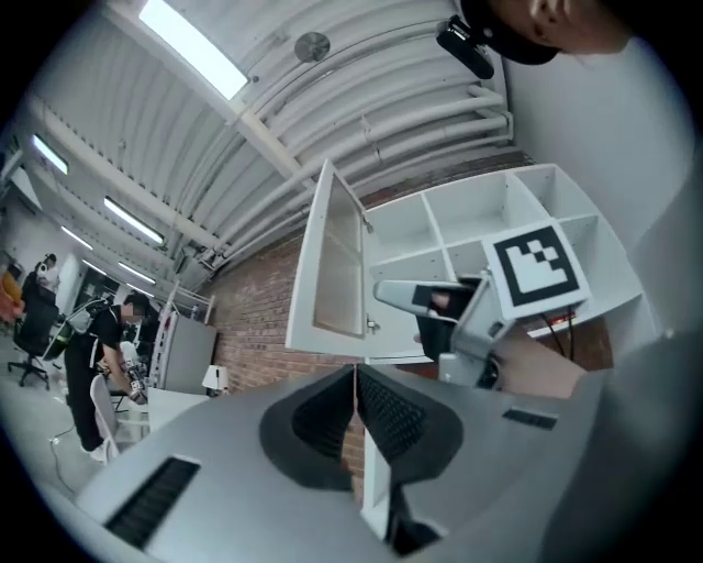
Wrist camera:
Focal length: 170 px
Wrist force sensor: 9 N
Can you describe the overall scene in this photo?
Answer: A fisheye view shows a workshop or office-like room with a white ceiling full of pipes and lights, and a brick wall. In front is a white shelving unit with an open framed door, along with gripper jaws and a second hand-held device bearing a black-and-white marker. People and chairs can be seen on the far left.
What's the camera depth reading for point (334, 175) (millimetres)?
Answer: I'd estimate 550 millimeters.
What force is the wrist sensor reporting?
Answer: 9 N
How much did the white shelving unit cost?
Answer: The photo can't tell me what the shelving unit cost.
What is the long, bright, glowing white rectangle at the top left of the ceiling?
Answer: A ceiling light
